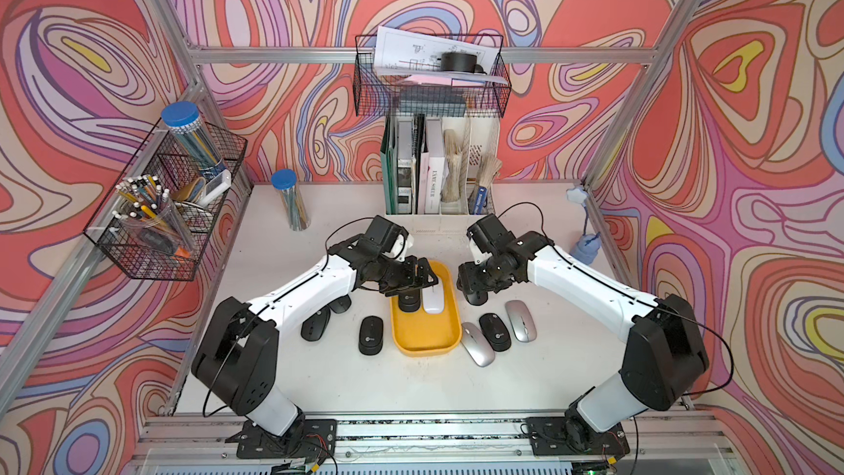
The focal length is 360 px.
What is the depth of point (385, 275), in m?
0.72
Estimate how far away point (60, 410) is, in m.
0.58
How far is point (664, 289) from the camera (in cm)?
91.5
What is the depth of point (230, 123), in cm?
106.9
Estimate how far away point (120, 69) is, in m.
0.71
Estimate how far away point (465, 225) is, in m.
1.05
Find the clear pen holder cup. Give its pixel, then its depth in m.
(145, 206), 0.581 m
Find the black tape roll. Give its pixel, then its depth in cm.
(450, 62), 84.0 cm
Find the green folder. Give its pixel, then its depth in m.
(389, 154), 0.883 m
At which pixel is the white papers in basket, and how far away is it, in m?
(395, 50), 0.869 m
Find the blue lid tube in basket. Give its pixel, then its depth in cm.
(183, 120), 70.6 cm
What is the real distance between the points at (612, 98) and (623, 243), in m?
0.43
